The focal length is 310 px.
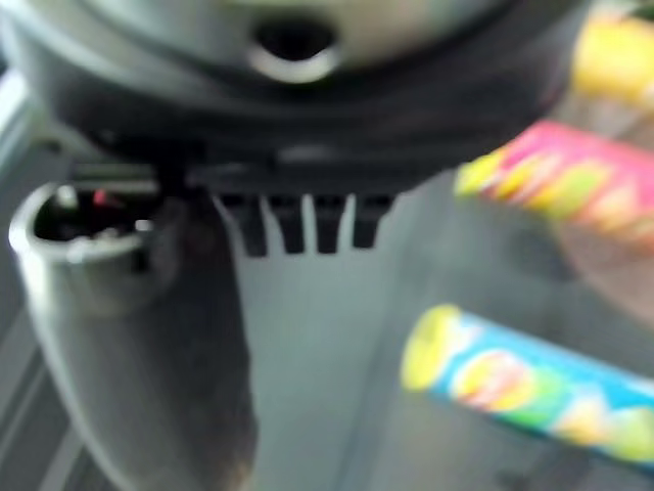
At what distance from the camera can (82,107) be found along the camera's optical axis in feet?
0.148

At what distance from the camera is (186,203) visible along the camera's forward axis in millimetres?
60

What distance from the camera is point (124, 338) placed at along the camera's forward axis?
58mm

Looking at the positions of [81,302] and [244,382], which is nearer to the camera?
[81,302]

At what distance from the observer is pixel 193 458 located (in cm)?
7.5

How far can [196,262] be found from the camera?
62 millimetres

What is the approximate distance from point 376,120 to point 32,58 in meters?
0.049

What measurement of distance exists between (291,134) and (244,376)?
68 mm

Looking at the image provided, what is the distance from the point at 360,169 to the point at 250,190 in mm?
25

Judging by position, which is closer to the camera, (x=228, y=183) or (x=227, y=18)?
(x=227, y=18)

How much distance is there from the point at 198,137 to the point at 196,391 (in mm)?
55

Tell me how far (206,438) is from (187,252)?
0.159 ft

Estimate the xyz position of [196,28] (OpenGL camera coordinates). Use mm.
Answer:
(-16, 29, -39)

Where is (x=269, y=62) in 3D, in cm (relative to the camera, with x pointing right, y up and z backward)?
(-0.8, 2.6, -4.2)

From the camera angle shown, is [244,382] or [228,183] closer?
[228,183]

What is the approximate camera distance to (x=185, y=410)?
0.070m

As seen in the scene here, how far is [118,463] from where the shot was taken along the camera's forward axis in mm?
71

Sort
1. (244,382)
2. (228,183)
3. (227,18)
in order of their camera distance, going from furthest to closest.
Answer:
1. (244,382)
2. (228,183)
3. (227,18)

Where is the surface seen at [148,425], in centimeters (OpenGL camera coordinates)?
(-3.9, -3.7, -6.7)

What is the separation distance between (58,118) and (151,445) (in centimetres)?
6.8

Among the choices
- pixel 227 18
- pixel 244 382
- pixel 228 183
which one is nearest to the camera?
pixel 227 18

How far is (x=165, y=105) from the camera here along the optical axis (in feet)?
0.147

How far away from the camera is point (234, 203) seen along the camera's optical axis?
0.083 metres
